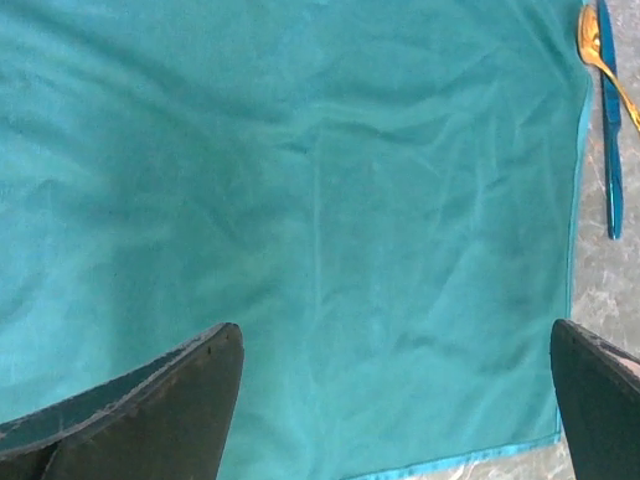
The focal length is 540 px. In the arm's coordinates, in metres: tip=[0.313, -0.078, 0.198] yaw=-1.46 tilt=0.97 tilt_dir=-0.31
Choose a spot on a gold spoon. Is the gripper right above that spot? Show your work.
Gold spoon: pixel (587, 21)
Where the gripper would land: (227, 290)
Gap right in the image ≈ 0.290 m
Gap up in the image ≈ 0.211 m
Image right, in the arm's axes = (cos(yaw), sin(yaw)) = (cos(-1.46), sin(-1.46)) = (0.111, -0.994)
Image up, in the arm's axes = (-sin(yaw), cos(yaw)) = (0.994, 0.111)
Move = gap right × image right + gap up × image up = 0.290 × (0.111, -0.994) + 0.211 × (0.994, 0.111) = (0.242, -0.265) m
New position = tip + move = (0.313, -0.078) + (0.242, -0.265) = (0.555, -0.343) m
Distance to move = √(0.242² + (-0.265)²) = 0.359 m
Lined up (within 0.02 m)? 0.359 ≥ 0.02, so no
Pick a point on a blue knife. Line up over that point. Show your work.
Blue knife: pixel (613, 102)
Where the gripper would land: (227, 290)
Gap right in the image ≈ 0.341 m
Gap up in the image ≈ 0.154 m
Image right, in the arm's axes = (cos(yaw), sin(yaw)) = (cos(-1.46), sin(-1.46)) = (0.111, -0.994)
Image up, in the arm's axes = (-sin(yaw), cos(yaw)) = (0.994, 0.111)
Move = gap right × image right + gap up × image up = 0.341 × (0.111, -0.994) + 0.154 × (0.994, 0.111) = (0.191, -0.322) m
New position = tip + move = (0.313, -0.078) + (0.191, -0.322) = (0.504, -0.400) m
Distance to move = √(0.191² + (-0.322)²) = 0.374 m
Lined up before the move (within 0.02 m)? 0.374 ≥ 0.02, so no
